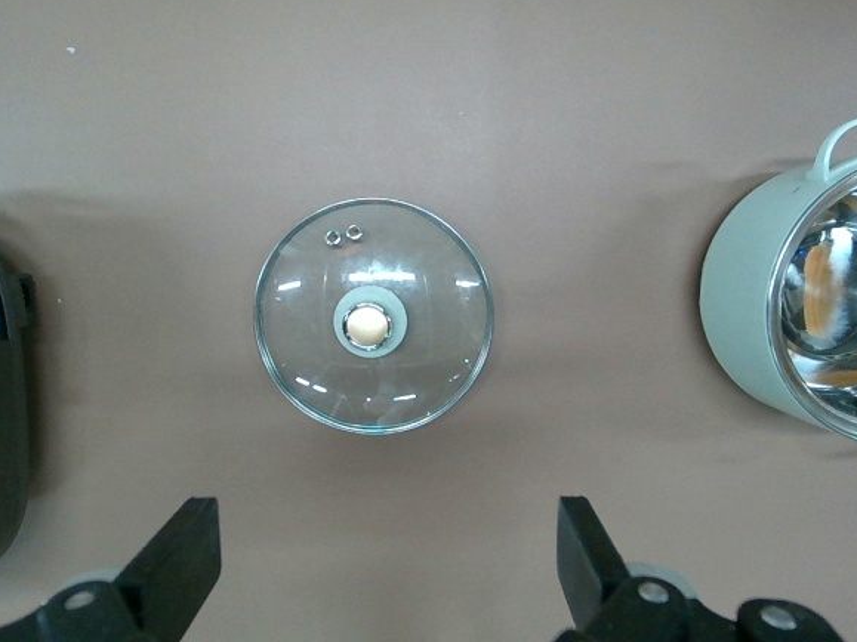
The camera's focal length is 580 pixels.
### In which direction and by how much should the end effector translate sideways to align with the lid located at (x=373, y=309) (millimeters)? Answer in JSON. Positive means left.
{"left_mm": 38}

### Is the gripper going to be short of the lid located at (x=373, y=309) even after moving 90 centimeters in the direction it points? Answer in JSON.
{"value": false}

